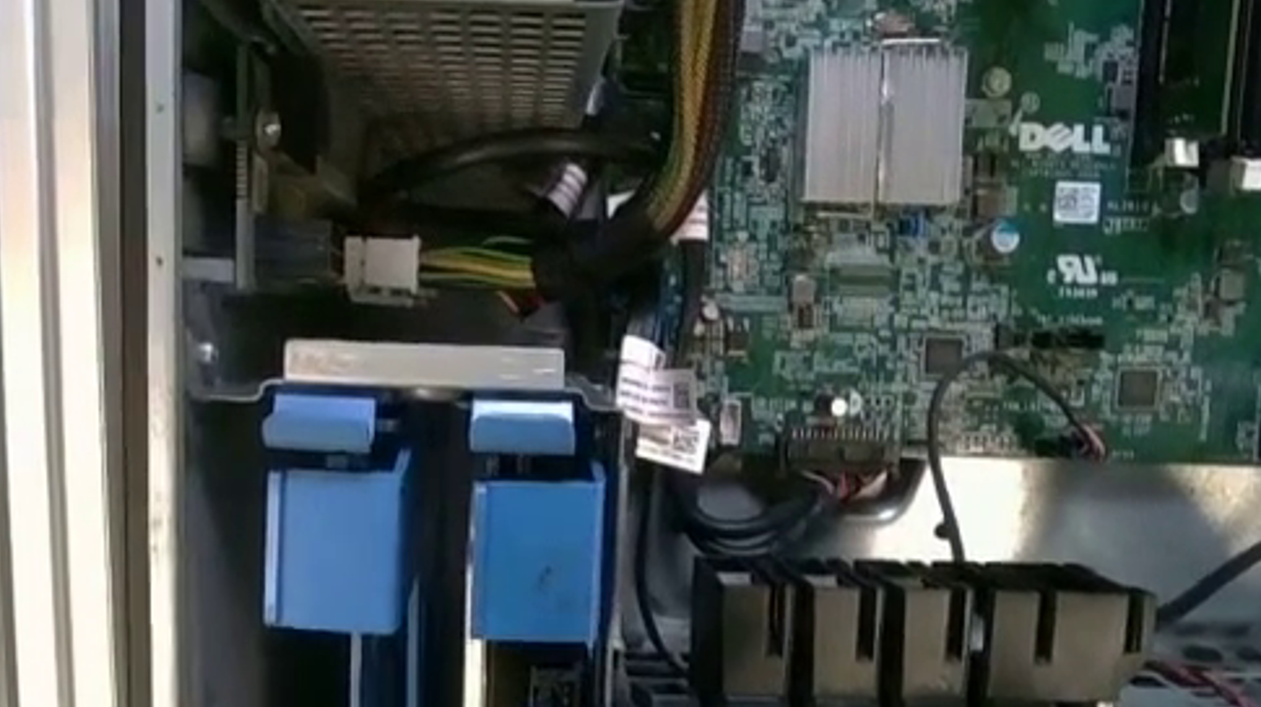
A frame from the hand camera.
[request] Looking at the silver heatsink located at (885,105), how wide is it? Use m. Number only.
[reply] 0.044
[request] If I'm looking through this camera, how far away is the silver heatsink located at (885,105)? Use m. Number only.
[reply] 0.286
